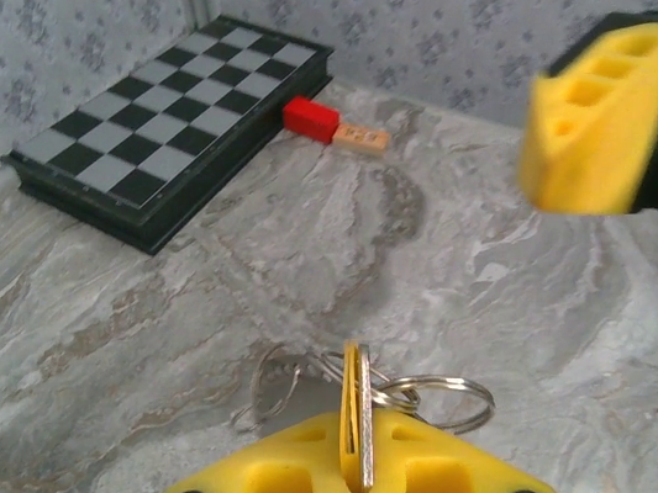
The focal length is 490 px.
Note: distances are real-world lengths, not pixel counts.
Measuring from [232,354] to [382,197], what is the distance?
22.8 cm

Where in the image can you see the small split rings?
[442,396]

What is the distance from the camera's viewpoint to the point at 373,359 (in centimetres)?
39.7

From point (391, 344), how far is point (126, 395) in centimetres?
21.4

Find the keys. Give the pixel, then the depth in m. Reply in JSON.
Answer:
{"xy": [357, 414], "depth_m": 0.074}

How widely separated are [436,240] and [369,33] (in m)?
0.358

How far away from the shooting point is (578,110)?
0.397 ft

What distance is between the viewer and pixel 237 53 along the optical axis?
24.43 inches

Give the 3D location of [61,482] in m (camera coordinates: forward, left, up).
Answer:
(0.334, 0.185, -0.163)

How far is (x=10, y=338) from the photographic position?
0.404 metres

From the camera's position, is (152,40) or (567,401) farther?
(152,40)

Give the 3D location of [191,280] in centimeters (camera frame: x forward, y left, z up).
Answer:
(44.5, 12.4, -3.1)

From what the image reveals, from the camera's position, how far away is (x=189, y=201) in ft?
1.588

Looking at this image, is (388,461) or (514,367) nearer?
(388,461)

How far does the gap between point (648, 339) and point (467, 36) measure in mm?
426

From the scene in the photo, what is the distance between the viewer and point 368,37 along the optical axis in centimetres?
68.5

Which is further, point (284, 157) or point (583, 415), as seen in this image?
point (284, 157)

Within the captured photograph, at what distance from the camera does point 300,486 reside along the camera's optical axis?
0.070m

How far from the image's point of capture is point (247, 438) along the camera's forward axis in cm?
35.5
